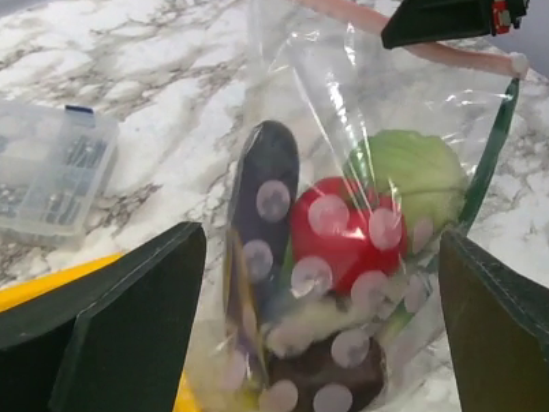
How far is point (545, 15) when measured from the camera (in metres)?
0.744

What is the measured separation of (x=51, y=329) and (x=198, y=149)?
1.710 ft

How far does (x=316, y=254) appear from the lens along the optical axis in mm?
331

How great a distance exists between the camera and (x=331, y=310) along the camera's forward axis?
1.099 feet

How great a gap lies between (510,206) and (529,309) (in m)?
0.564

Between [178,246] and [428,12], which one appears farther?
[428,12]

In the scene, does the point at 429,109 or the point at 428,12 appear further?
the point at 429,109

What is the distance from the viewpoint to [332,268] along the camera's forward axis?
330 mm

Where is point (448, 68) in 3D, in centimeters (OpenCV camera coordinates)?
(12.6, -10.0, 37.2)

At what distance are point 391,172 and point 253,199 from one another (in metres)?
0.092

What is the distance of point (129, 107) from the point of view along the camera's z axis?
0.620m

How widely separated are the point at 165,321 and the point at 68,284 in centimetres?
2.5

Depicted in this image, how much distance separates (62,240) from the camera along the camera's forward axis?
0.510m

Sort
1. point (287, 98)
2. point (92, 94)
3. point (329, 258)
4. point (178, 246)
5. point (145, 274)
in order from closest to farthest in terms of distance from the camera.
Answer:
point (145, 274), point (178, 246), point (329, 258), point (287, 98), point (92, 94)

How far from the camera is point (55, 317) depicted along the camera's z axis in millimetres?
90

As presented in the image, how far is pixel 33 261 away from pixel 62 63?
0.268 metres

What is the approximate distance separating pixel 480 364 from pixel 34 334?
76mm

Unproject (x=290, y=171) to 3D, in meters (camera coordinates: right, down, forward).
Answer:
(0.011, -0.022, 0.342)

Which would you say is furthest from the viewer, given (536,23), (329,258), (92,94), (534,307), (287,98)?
(536,23)

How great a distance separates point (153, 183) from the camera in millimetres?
560

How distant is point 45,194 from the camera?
50.8 centimetres

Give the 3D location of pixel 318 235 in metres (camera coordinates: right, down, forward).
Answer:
(0.028, 0.018, 0.331)
